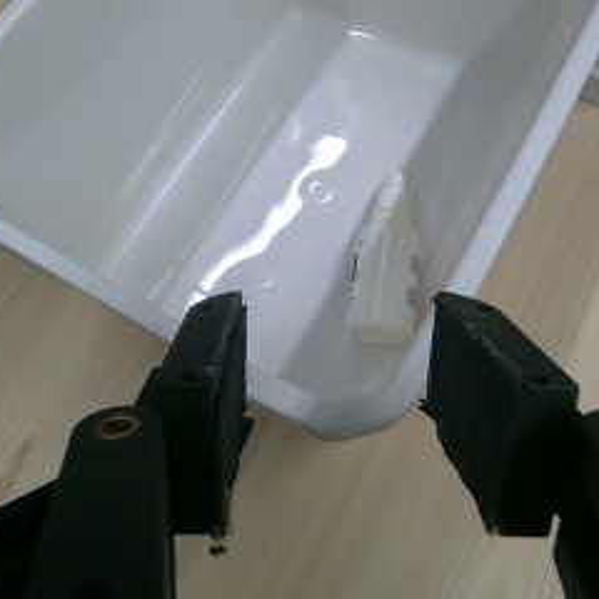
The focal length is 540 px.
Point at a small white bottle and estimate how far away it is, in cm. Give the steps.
Location: (385, 275)
Edges: (356, 254), (421, 262)
Size in the image = √((421 − 356)² + (262 − 254)²) = 65 px
True size ≈ 3.2 cm
Distance from the camera = focal length × true size ÷ size in the image = 540 × 3.2 ÷ 65 = 26.6 cm
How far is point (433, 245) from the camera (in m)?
0.28
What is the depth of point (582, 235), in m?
0.28
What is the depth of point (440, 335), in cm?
10.0
